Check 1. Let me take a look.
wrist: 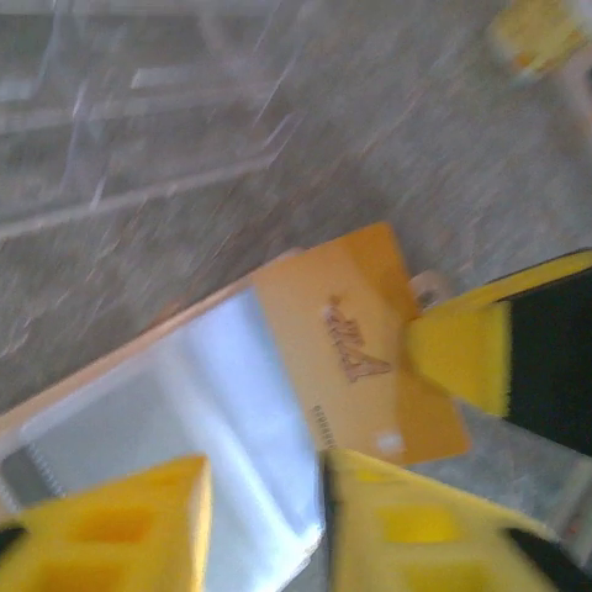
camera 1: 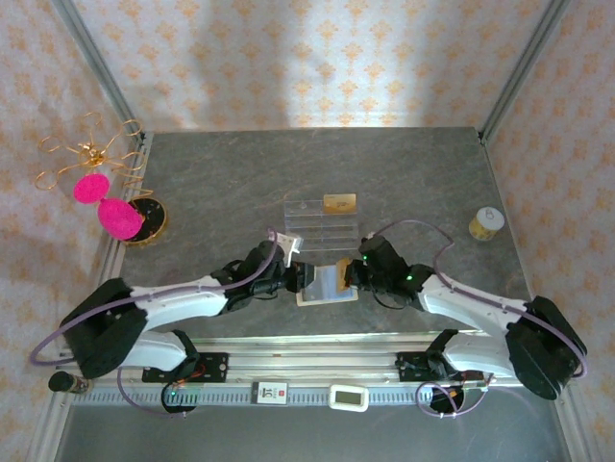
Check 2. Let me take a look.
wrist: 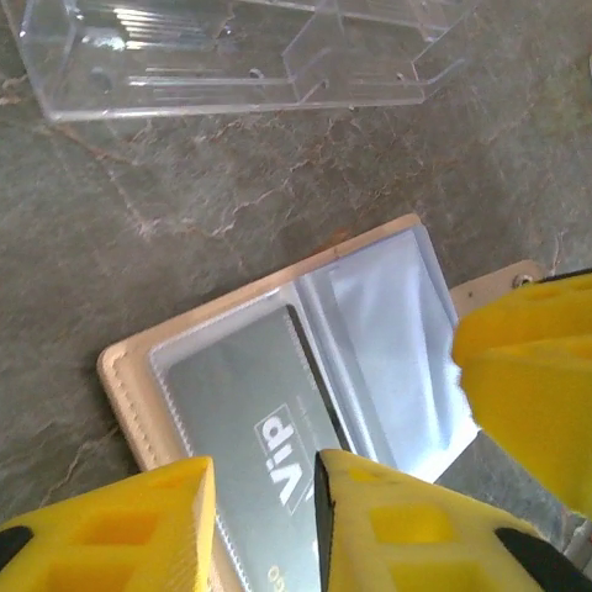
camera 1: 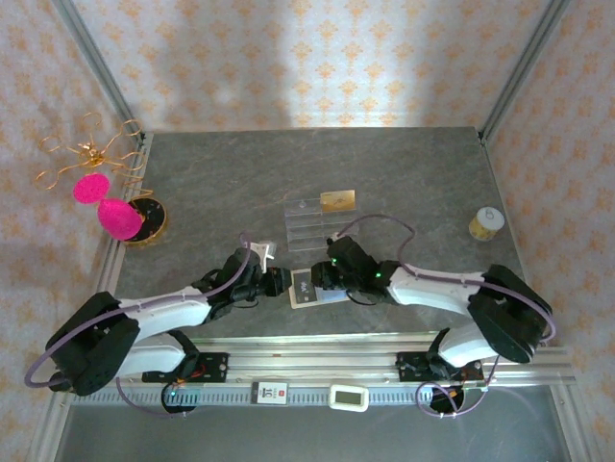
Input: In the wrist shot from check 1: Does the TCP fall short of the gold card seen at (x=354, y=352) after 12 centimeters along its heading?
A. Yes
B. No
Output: B.
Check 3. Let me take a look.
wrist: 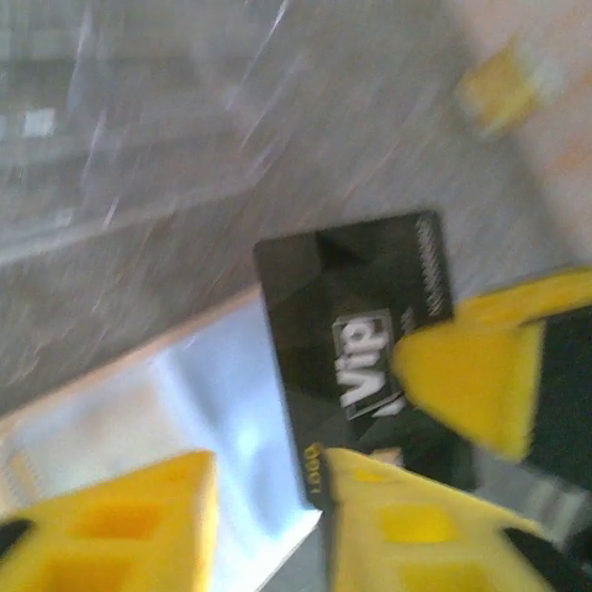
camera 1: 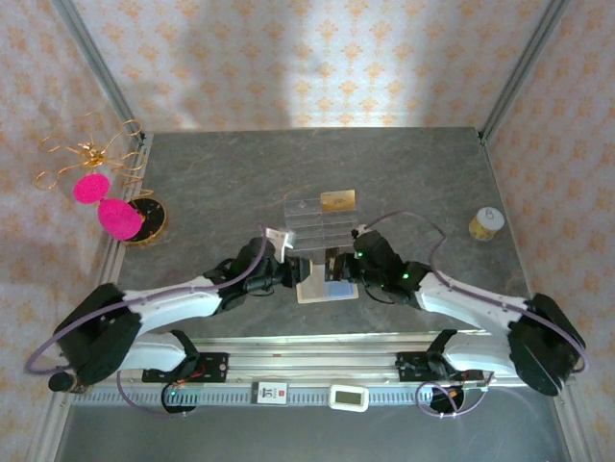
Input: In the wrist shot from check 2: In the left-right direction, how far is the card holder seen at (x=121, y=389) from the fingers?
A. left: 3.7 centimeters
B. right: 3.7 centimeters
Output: A.
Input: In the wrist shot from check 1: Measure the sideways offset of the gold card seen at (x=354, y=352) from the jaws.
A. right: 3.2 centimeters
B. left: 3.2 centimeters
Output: A.
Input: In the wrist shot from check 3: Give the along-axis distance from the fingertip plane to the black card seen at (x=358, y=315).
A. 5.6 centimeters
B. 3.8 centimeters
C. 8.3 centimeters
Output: A.
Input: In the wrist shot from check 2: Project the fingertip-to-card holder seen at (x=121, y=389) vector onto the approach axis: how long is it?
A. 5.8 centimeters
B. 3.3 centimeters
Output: B.
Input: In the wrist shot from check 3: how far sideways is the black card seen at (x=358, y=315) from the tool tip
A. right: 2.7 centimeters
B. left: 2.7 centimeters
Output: A.
